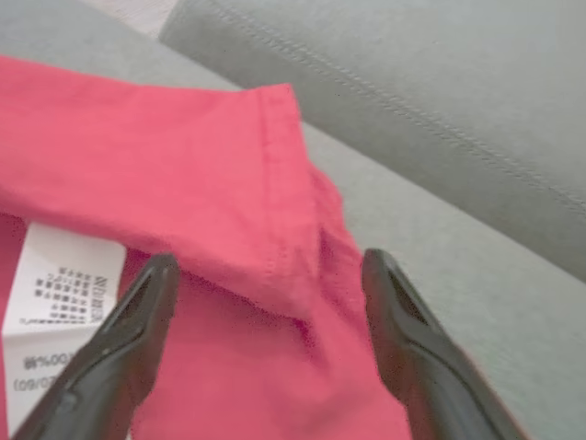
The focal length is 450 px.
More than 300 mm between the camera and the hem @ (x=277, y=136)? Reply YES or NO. NO
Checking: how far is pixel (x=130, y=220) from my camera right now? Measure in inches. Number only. 5.0
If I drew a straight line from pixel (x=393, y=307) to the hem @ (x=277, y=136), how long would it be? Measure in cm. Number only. 11.1
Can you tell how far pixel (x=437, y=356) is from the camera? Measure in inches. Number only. 3.0
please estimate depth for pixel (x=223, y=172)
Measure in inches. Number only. 6.4
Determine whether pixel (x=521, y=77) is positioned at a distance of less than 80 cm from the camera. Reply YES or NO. YES
